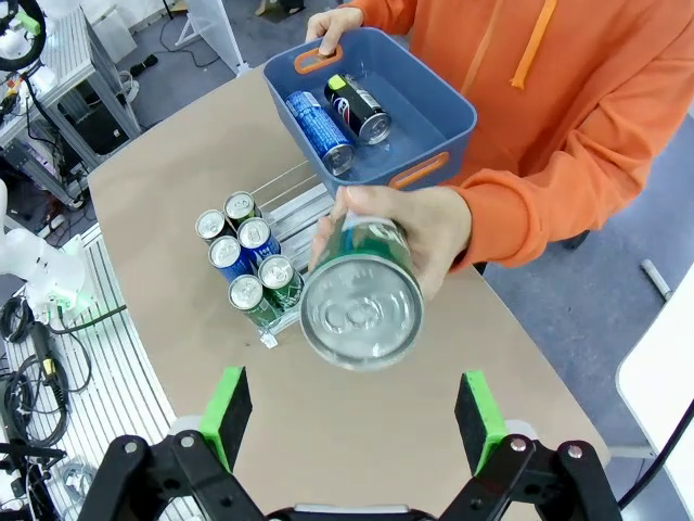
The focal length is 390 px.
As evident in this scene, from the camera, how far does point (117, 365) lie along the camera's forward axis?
793 mm

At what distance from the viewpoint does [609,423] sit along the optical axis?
1344 millimetres

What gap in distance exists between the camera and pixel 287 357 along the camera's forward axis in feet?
2.13

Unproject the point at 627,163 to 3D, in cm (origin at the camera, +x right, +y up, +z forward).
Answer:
(32.9, 12.4, 36.2)

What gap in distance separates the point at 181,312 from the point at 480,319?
549mm

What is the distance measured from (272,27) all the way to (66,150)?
1571 millimetres

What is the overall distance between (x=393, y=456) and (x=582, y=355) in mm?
1309

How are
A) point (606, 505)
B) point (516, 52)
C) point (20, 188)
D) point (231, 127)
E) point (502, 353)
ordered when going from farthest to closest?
point (20, 188) → point (231, 127) → point (502, 353) → point (516, 52) → point (606, 505)

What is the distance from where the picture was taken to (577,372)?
144.4 cm

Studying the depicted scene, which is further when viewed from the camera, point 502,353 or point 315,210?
point 315,210

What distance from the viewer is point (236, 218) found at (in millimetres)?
612

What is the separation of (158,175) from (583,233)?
1.65 metres

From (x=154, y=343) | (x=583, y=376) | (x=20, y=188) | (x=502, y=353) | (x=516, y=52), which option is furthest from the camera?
(x=20, y=188)

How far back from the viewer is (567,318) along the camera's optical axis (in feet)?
5.01

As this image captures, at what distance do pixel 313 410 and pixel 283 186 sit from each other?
0.44 metres

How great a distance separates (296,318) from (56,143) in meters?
2.13

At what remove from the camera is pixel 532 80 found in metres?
0.42

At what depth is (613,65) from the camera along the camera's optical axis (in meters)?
0.33

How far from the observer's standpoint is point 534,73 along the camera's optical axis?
0.42 metres

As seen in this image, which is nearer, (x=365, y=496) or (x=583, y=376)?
(x=365, y=496)

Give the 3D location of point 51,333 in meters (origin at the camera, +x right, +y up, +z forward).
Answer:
(-0.795, -0.173, 0.828)

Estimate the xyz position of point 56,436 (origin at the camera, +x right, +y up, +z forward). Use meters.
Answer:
(-0.729, -0.421, 0.721)

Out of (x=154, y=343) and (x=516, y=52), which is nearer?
(x=516, y=52)
